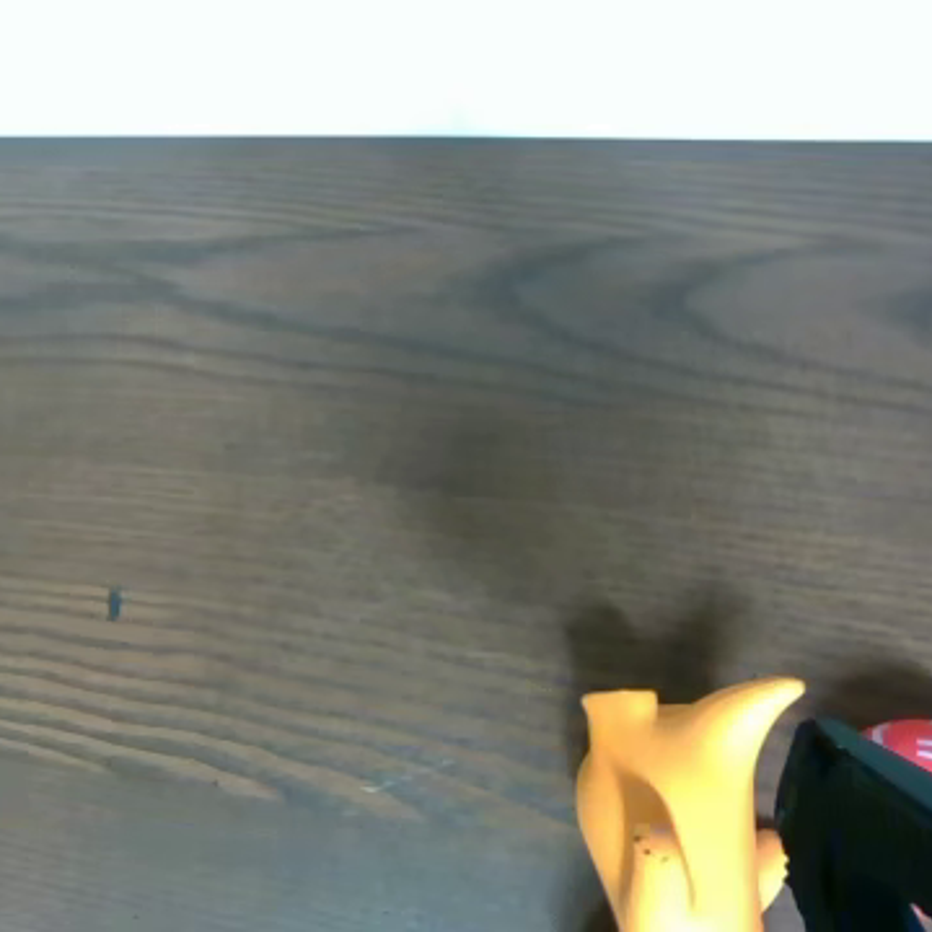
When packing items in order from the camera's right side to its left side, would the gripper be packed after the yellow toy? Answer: Yes
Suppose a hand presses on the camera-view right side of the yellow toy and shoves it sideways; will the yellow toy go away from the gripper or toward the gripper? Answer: Toward the gripper
